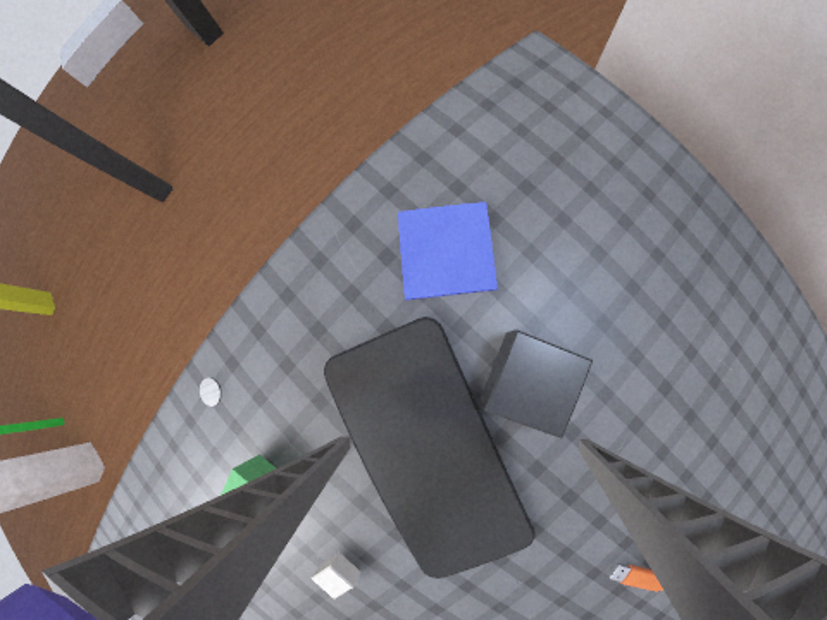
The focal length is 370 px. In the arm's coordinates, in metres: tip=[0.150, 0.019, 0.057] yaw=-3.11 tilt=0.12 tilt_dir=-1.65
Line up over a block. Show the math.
Block: at (336, 576)
Where the gripper would land: (463, 415)
Gap right in the picture ≈ -0.077 m
Gap up in the picture ≈ -0.108 m
Picture right, in the arm's axes = (cos(yaw), sin(yaw)) = (cos(-3.11), sin(-3.11)) = (-1.000, -0.032)
Picture up, in the arm's axes = (-sin(yaw), cos(yaw)) = (0.032, -1.000)
Move = gap right × picture right + gap up × picture up = -0.077 × (-1.000, -0.032) + (-0.108) × (0.032, -1.000) = (0.074, 0.110) m
Target = tip + move = (0.150, 0.019) + (0.074, 0.110) = (0.224, 0.129) m
Distance to move = √(0.074² + 0.110²) = 0.133 m
Lined up before moving (within 0.02 m)? 0.133 ≥ 0.02, so no
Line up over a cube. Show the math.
Cube: at (534, 383)
Where the gripper would land: (463, 415)
Gap right in the picture ≈ 0.033 m
Gap up in the picture ≈ 0.021 m
Picture right, in the arm's axes = (cos(yaw), sin(yaw)) = (cos(-3.11), sin(-3.11)) = (-1.000, -0.032)
Picture up, in the arm's axes = (-sin(yaw), cos(yaw)) = (0.032, -1.000)
Move = gap right × picture right + gap up × picture up = 0.033 × (-1.000, -0.032) + 0.021 × (0.032, -1.000) = (-0.032, -0.022) m
Target = tip + move = (0.150, 0.019) + (-0.032, -0.022) = (0.118, -0.003) m
Distance to move = √((-0.032)² + (-0.022)²) = 0.039 m
Lined up before moving (within 0.02 m)? 0.039 ≥ 0.02, so no
